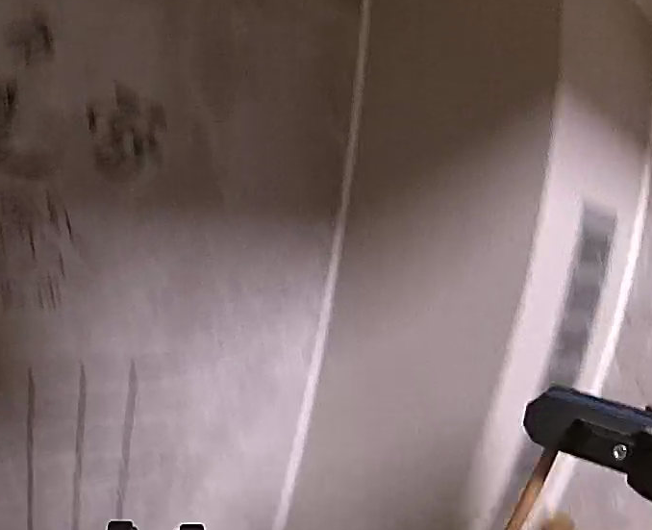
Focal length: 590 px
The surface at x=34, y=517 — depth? 0.403 m, roughly.
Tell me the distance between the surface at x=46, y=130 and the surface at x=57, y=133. About 0.007 m apart.
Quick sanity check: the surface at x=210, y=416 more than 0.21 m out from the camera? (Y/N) Y.
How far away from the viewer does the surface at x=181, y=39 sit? Looks like 0.396 m.
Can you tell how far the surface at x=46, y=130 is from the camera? I'd say 0.349 m.
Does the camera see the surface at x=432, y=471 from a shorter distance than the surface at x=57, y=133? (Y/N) N.
